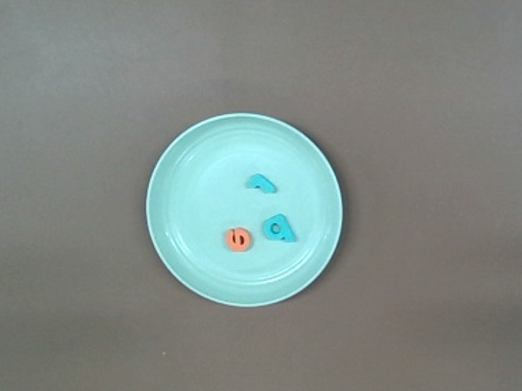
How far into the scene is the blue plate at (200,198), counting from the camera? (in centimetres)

approximately 56.0 cm

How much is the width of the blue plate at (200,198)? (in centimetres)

approximately 20.0 cm

